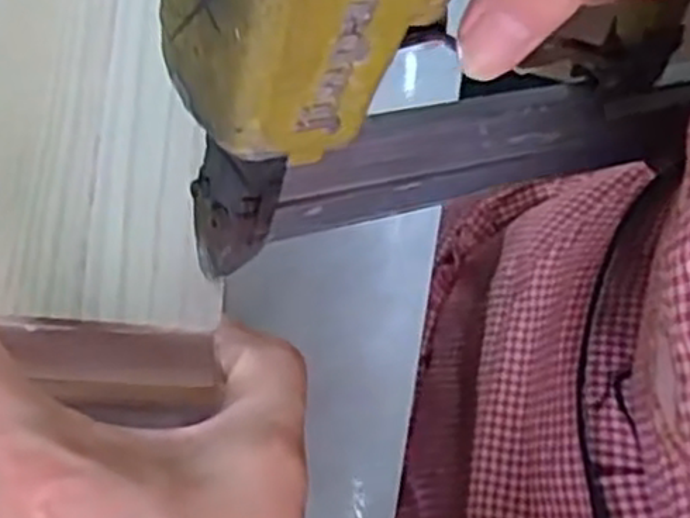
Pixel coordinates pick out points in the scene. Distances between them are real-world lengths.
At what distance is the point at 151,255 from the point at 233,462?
83 mm

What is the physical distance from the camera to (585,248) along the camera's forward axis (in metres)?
0.378

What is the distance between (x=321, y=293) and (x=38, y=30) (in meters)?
0.154

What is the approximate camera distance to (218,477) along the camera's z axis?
0.243 meters

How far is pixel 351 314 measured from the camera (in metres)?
0.365

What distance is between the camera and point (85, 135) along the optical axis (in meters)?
0.322

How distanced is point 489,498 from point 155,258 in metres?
0.159

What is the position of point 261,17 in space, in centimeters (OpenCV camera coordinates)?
(-1.8, -5.2, 19.3)

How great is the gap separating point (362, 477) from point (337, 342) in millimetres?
52

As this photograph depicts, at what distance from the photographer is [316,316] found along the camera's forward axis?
0.361 metres

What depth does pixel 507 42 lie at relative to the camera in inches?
9.40

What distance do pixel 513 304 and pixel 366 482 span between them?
107mm

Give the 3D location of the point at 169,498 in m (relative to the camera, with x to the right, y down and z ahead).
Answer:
(-0.045, 0.061, 0.233)

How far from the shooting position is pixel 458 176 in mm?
309

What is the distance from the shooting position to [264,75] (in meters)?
0.205

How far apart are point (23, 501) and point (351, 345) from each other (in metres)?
0.163

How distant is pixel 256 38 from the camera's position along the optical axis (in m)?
0.197

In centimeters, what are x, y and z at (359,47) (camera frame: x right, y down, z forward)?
(0.3, -5.0, 21.1)
